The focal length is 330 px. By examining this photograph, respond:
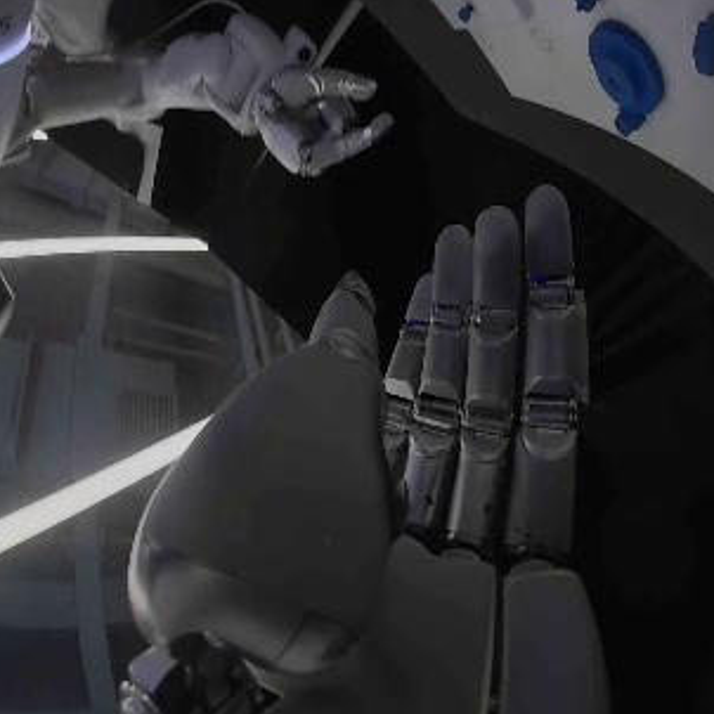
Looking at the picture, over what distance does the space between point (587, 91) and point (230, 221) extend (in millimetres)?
1536

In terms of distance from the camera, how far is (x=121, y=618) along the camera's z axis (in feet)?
4.138

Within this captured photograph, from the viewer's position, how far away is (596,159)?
0.258 metres

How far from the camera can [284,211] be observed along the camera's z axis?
4.499 ft

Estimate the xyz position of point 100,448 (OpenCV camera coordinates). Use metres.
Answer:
(-1.693, 0.506, 1.687)

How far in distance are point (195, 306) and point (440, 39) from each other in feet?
9.990

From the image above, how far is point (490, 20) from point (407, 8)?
0.653ft

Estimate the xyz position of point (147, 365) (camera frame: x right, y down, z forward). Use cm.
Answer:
(-175.6, 6.6, 235.1)

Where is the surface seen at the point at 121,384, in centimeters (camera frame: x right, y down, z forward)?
(-185.8, 18.7, 212.5)

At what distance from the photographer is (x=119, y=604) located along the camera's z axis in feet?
4.250

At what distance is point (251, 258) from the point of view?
1524 mm

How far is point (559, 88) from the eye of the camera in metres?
0.228

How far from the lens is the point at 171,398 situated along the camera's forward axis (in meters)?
2.345

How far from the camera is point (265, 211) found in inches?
54.99

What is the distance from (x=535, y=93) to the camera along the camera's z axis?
27.7cm
